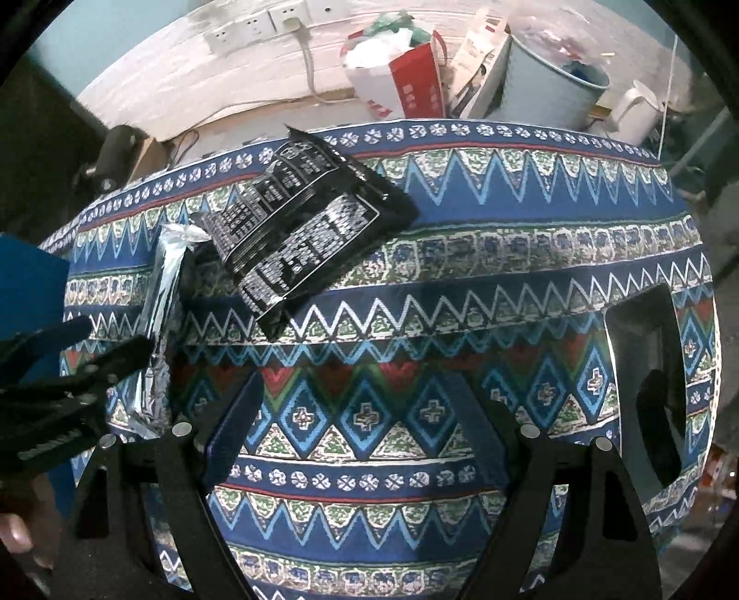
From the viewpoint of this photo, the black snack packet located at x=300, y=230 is 135 mm away.
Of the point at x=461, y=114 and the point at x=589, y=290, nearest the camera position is the point at x=589, y=290.
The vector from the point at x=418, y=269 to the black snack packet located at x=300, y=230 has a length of 66 mm.
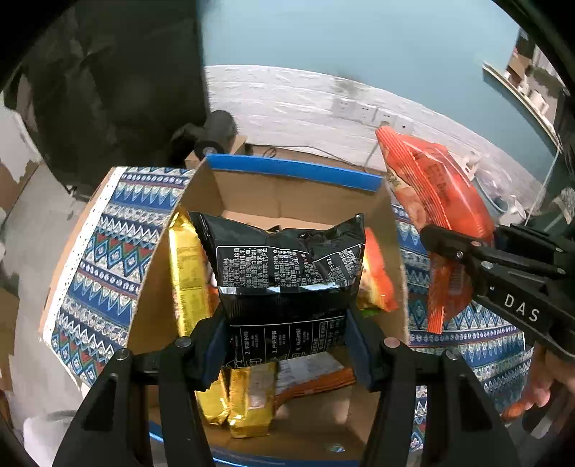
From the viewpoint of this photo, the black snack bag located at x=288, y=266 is 103 mm away.
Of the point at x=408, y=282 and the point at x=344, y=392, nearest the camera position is the point at x=344, y=392.
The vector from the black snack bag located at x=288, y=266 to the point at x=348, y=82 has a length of 788 mm.
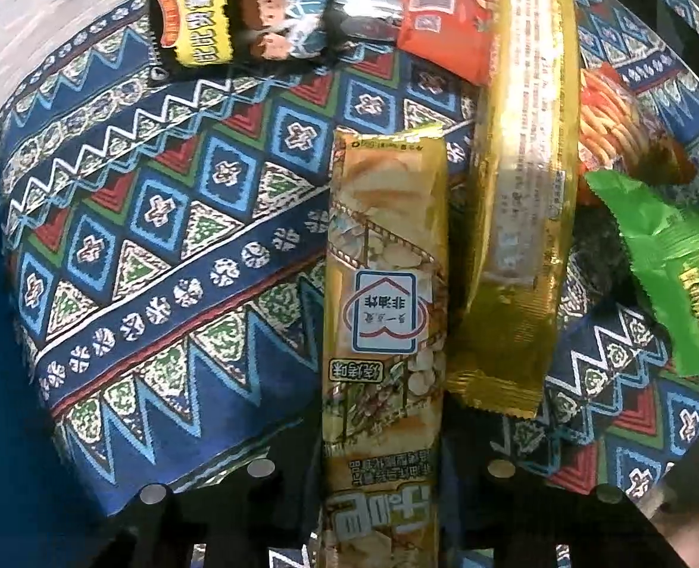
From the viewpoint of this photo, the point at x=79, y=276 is 125 mm away.
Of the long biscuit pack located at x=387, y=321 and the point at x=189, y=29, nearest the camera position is the long biscuit pack located at x=387, y=321.
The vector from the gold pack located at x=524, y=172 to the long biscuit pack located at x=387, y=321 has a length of 62 mm.
